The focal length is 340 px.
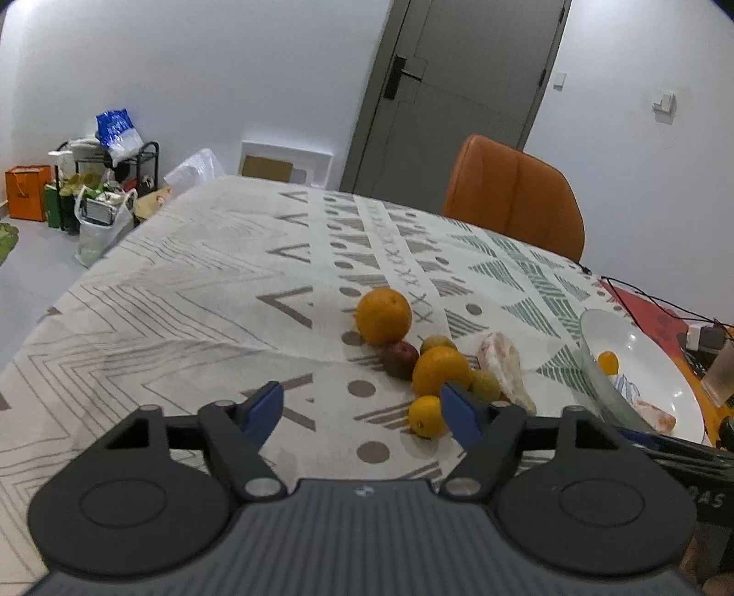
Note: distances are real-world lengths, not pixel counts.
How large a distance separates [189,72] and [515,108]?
5.374 feet

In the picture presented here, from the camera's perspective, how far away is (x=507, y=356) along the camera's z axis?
25.2cm

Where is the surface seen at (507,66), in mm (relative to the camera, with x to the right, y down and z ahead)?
(717, -1201, 1281)

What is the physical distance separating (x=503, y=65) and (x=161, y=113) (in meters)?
1.72

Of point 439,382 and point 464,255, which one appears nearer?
point 439,382

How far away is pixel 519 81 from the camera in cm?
133.0

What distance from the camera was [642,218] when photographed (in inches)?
32.55

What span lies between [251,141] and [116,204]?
2.299 feet

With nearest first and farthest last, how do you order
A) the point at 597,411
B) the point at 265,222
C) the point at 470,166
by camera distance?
the point at 597,411 < the point at 265,222 < the point at 470,166

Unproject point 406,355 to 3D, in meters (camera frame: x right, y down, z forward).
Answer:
(0.028, 0.032, 0.221)

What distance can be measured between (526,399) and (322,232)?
10.44 inches

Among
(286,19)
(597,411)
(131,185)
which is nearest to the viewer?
(597,411)

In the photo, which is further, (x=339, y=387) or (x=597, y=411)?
(x=597, y=411)

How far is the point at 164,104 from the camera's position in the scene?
1.25 metres

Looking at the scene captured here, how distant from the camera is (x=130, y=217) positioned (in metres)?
1.23

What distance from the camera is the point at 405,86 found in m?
1.35

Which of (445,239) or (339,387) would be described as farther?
(445,239)

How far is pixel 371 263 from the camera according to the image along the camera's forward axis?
33.7cm

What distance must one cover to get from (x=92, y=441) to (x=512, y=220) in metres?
0.92

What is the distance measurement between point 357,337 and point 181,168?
1462 millimetres

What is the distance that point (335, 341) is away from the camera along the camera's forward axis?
23.8 cm

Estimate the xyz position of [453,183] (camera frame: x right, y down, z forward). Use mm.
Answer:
(191, -261, 673)

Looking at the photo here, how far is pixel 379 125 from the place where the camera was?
1462mm
